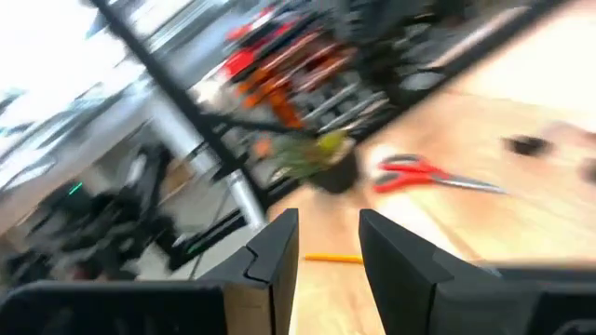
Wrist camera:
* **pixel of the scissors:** <433, 174>
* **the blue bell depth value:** No blue bell in view.
